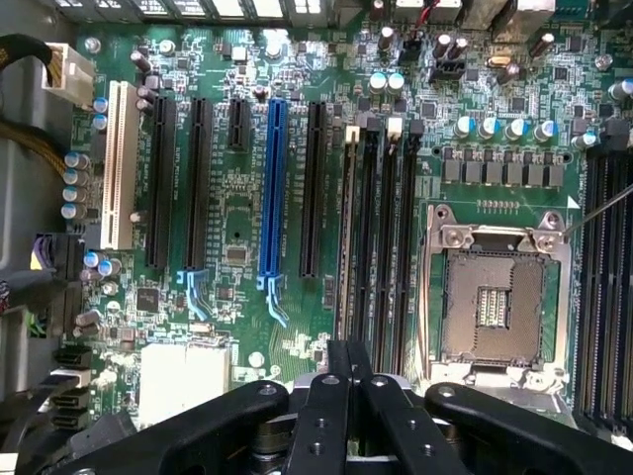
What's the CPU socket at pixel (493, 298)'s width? 48 mm
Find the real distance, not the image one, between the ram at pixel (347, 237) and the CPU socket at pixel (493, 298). 81 mm
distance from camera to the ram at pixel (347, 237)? 203 mm
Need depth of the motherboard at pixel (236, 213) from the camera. 208 mm
